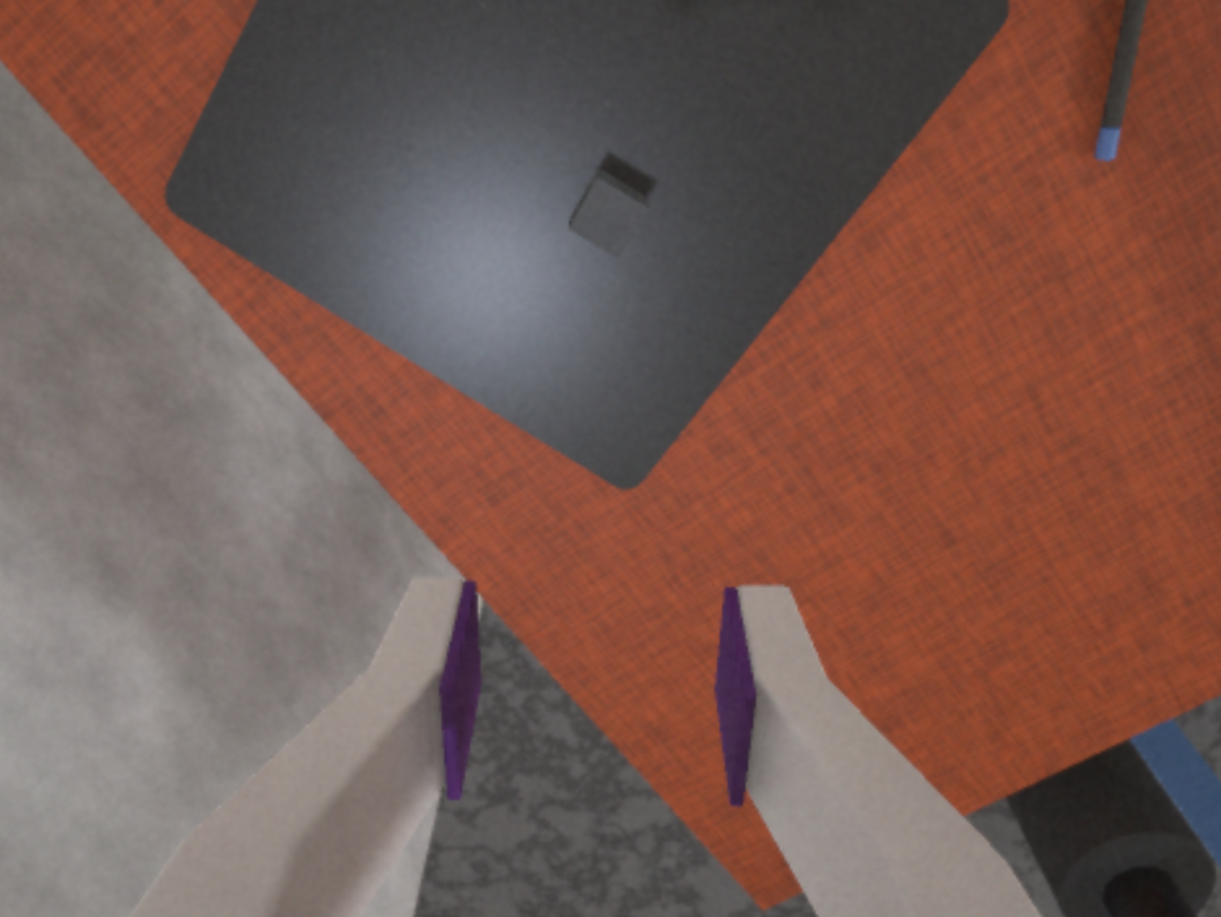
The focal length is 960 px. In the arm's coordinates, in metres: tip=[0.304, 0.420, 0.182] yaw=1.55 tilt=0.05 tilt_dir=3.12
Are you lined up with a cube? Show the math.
Cube: pixel (609, 214)
Where the gripper would land: (608, 239)
Error right in the picture: about 0.000 m
Error up in the picture: about 0.011 m
Picture right, in the arm's axes = (cos(yaw), sin(yaw)) = (cos(1.55), sin(1.55)) = (0.021, 1.000)
Picture up, in the arm's axes = (-sin(yaw), cos(yaw)) = (-1.000, 0.021)
Move = error right * picture right + error up * picture up = 0.000 * (0.021, 1.000) + 0.011 * (-1.000, 0.021) = (-0.011, 0.000) m
New position = tip + move = (0.304, 0.420) + (-0.011, 0.000) = (0.293, 0.420) m
Distance to move = sqrt((-0.011)^2 + 0.000^2) = 0.011 m
Lined up (within 0.02 m)? 0.011 < 0.02, so yes
